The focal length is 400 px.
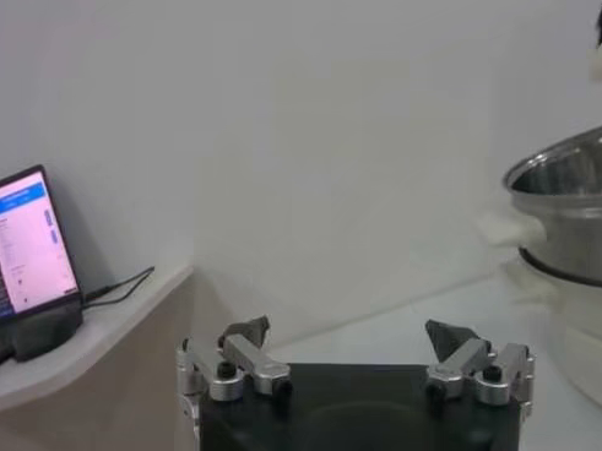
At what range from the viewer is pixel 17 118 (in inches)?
28.57

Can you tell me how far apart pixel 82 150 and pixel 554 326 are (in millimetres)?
756

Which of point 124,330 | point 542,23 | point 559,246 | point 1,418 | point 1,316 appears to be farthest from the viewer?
point 1,418

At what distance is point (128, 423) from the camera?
842 millimetres

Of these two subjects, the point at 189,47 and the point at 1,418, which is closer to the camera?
the point at 189,47

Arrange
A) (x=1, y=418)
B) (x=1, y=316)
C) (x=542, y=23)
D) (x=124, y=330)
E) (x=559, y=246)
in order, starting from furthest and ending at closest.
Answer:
(x=1, y=418)
(x=1, y=316)
(x=542, y=23)
(x=124, y=330)
(x=559, y=246)

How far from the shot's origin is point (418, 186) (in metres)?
0.664

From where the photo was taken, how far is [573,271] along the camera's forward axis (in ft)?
1.037

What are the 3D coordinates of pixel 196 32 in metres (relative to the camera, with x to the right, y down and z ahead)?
(-0.165, -0.307, 0.655)

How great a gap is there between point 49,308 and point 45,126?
1.020ft

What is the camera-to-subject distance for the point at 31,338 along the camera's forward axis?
1.652 feet

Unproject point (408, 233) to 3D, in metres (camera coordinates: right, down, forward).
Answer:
(0.187, 0.014, 0.684)

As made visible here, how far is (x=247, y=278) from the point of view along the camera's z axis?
0.739 m

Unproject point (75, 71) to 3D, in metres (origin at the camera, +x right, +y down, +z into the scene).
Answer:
(-0.372, -0.254, 0.695)

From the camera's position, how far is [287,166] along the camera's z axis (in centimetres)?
68.5

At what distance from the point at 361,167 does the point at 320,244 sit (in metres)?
0.151

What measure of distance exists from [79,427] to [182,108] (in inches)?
27.01

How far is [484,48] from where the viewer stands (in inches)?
23.67

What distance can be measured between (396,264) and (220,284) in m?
0.321

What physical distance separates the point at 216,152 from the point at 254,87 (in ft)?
0.410

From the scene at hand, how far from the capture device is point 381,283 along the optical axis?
71.0 cm

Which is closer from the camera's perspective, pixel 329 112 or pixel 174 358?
pixel 329 112

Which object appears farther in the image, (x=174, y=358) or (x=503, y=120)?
(x=174, y=358)
